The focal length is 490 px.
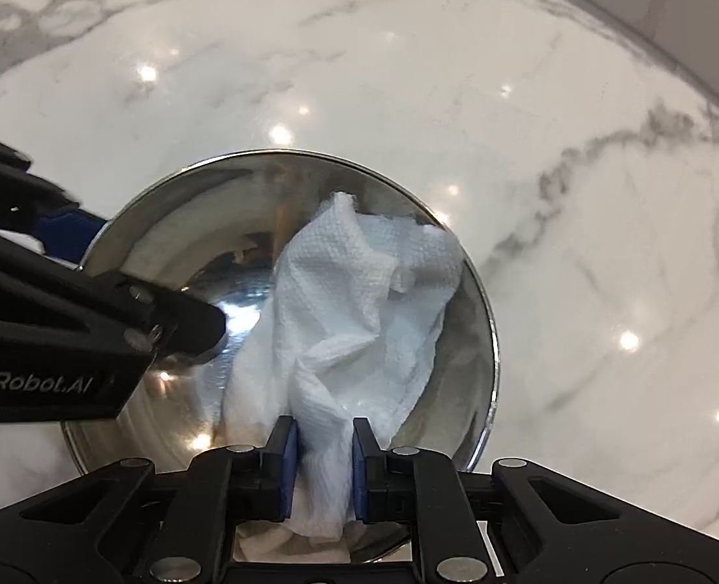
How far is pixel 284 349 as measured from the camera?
0.464 feet

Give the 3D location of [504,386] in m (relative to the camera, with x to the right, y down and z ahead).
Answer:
(0.067, 0.043, 0.215)

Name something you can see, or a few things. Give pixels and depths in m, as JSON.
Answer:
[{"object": "paper towel", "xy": [361, 298], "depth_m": 0.141}, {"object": "bowl", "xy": [206, 238], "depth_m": 0.146}]

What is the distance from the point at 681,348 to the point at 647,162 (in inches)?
5.04

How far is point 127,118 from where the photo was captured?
233mm

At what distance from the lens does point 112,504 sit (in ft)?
0.22

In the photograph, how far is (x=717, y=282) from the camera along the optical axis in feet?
0.86

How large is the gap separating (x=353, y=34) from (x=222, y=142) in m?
0.12

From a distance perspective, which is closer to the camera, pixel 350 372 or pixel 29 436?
pixel 350 372

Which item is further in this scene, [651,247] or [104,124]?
[651,247]

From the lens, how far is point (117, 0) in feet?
0.88

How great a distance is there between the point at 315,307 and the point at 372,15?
0.24 m

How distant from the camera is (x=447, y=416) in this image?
14.2 centimetres

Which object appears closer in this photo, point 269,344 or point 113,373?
point 113,373

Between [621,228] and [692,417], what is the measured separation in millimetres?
119

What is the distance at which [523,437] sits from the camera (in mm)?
208

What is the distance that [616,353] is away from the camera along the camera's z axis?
231mm

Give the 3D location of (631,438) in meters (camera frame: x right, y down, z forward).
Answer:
(0.142, 0.073, 0.217)
